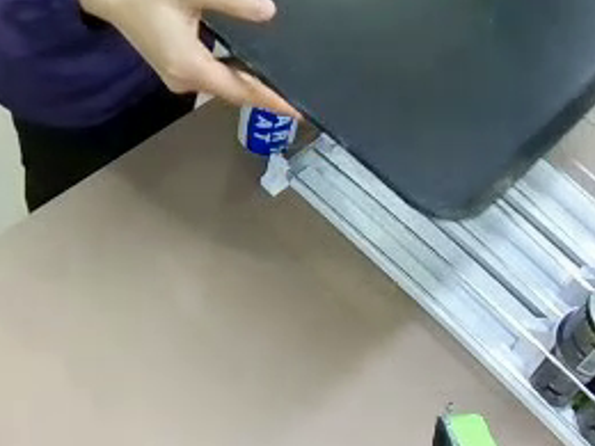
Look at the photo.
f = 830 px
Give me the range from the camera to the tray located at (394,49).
Approx. 0.601 m

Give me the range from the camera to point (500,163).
Approx. 0.562 m

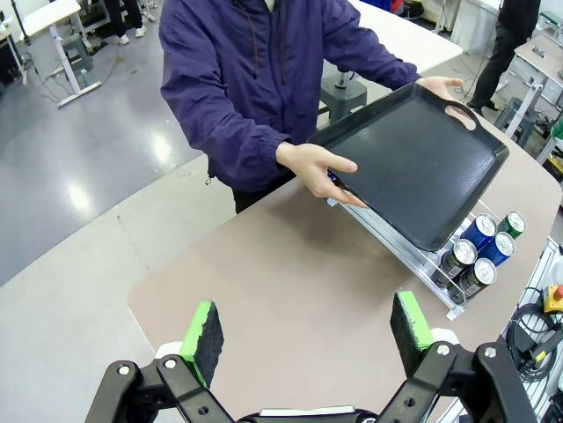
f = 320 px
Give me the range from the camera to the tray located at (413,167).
Approx. 0.561 m

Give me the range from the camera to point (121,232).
Approx. 1.659 m

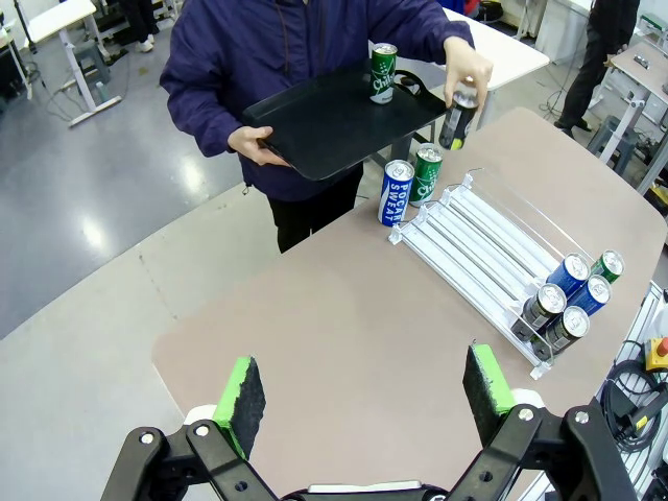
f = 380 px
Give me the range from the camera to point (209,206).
Approx. 1.892 m

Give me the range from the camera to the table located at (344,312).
Approx. 0.633 m

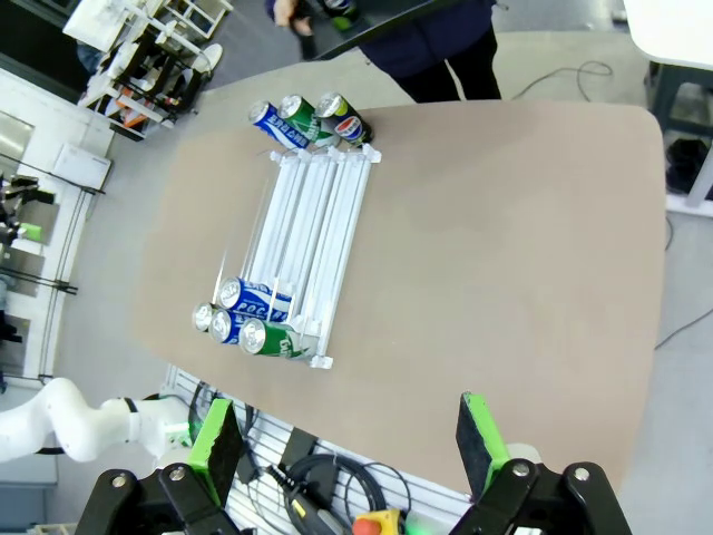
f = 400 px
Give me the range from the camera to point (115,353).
Approx. 2.625 m

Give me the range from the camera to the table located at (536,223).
Approx. 0.525 m

